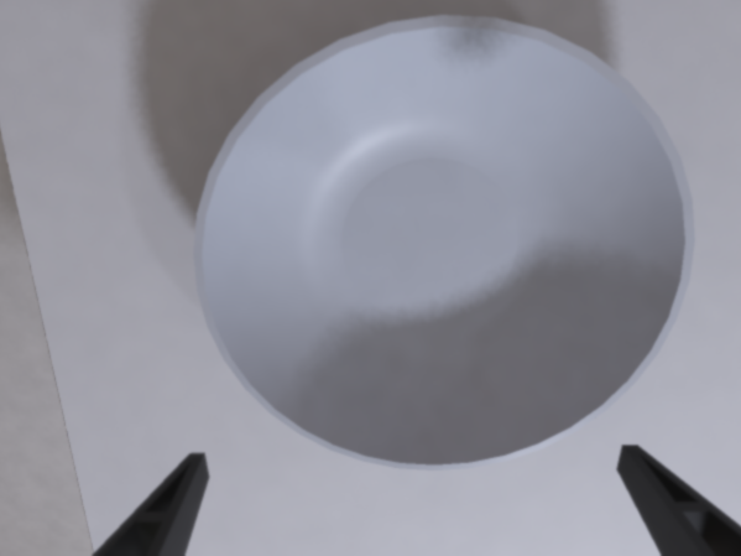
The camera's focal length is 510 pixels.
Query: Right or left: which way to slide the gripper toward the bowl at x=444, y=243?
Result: right
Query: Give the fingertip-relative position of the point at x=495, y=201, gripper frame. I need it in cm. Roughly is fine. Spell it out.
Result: right four centimetres; up four centimetres; forward nine centimetres
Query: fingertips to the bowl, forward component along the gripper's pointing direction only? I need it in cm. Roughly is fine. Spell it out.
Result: nine centimetres
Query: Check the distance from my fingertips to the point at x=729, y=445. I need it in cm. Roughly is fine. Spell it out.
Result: twenty-one centimetres
